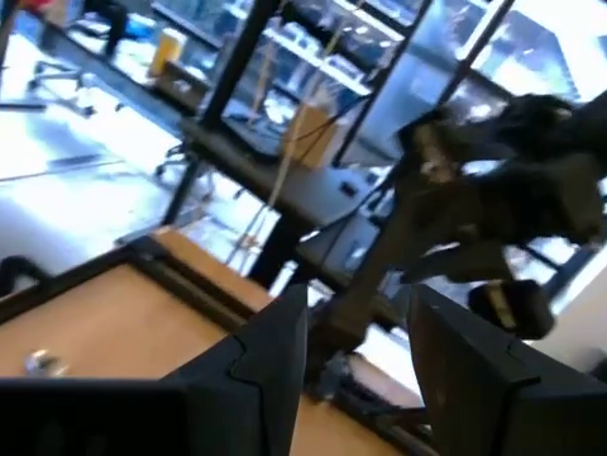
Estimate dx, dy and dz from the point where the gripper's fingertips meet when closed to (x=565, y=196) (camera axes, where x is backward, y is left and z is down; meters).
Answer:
(-0.154, -0.159, -0.041)

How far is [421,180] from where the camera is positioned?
323 millimetres

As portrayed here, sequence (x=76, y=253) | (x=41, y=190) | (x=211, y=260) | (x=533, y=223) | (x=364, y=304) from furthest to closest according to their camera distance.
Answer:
(x=41, y=190) → (x=76, y=253) → (x=211, y=260) → (x=364, y=304) → (x=533, y=223)

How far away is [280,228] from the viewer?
3.228ft

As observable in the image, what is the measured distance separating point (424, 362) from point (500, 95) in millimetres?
3319

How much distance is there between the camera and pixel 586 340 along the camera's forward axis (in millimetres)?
3065

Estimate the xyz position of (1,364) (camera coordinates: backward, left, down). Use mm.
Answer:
(-476, 342, 155)

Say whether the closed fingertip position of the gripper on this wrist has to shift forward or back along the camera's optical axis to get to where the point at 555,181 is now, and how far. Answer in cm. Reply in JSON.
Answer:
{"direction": "forward", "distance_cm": 16.0}

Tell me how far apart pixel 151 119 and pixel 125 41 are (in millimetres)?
1463

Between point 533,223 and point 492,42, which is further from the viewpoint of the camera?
point 492,42

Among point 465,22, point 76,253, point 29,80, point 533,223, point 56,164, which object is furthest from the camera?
point 29,80

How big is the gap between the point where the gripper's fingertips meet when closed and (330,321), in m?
0.531

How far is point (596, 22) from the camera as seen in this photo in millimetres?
2608

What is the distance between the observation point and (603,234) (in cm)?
26.2

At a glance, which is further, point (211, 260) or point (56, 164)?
point (56, 164)

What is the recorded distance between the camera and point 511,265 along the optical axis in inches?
11.28

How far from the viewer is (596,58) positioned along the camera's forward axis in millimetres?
2667

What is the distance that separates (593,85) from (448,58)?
100.6cm

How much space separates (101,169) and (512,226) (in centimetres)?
284.8

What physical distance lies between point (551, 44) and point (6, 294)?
3.322 meters

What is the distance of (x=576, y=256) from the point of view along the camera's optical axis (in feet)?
9.748

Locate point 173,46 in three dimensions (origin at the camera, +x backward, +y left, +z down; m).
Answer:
(-2.002, 0.622, -0.874)

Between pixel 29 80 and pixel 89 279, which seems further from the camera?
pixel 29 80

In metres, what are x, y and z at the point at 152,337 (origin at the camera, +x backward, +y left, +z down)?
(-0.616, 0.224, 0.163)

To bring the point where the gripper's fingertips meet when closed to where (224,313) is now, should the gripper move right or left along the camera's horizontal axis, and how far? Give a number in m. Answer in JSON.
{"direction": "left", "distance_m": 0.152}

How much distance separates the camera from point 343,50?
1.064 meters

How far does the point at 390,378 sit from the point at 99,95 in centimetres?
369.5
